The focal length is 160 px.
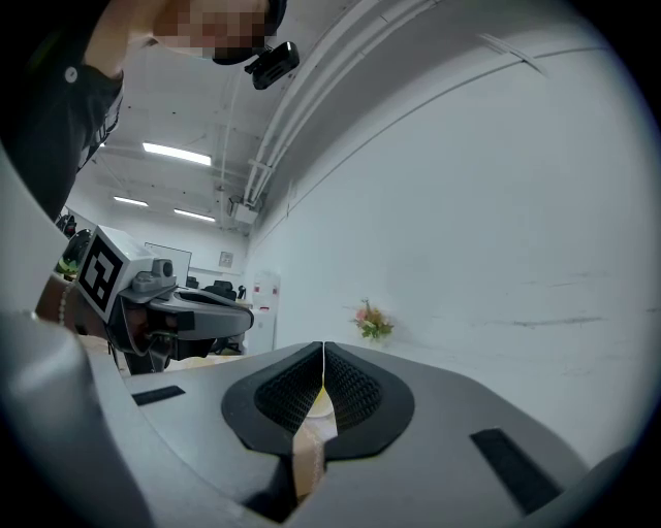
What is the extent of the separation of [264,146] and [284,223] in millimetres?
1022

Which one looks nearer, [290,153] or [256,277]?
[256,277]

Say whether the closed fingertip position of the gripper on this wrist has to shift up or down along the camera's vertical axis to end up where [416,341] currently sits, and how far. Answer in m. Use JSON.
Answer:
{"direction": "down", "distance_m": 0.225}

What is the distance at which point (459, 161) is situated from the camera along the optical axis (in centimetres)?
44.2

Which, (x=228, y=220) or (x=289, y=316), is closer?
(x=289, y=316)

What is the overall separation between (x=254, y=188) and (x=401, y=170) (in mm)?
2679

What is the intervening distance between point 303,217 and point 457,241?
1.388 m

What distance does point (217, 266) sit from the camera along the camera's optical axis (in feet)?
15.178

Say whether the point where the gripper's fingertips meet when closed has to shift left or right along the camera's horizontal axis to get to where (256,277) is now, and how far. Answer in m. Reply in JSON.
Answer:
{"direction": "left", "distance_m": 0.830}

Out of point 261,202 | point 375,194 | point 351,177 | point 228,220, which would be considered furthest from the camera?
point 228,220

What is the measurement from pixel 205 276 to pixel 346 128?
220.16 inches

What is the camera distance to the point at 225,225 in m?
4.549

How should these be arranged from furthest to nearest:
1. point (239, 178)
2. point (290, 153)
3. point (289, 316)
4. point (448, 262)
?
point (239, 178) → point (290, 153) → point (289, 316) → point (448, 262)

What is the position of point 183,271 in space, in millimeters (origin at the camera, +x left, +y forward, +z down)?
(3467, 2938, 132)

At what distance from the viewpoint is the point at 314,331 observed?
103.6 cm

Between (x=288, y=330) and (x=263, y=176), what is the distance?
7.163ft

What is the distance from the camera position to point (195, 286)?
411.2 cm

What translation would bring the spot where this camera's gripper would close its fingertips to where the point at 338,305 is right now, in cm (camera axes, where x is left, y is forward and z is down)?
(-6.7, 78.1, 17.8)

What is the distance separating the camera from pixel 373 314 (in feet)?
1.760

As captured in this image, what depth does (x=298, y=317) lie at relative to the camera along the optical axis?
1266 millimetres

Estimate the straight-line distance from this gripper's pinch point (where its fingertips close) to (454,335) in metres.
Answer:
0.537

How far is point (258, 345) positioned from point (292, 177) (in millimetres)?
2381

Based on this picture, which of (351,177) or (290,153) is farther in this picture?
(290,153)

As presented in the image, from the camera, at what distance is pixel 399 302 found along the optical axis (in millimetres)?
588

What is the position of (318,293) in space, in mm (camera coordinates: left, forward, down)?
(65, 1082, 192)

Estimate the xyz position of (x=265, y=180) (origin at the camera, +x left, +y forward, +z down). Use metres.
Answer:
(0.994, 2.222, -1.374)

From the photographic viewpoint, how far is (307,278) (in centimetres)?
125.5
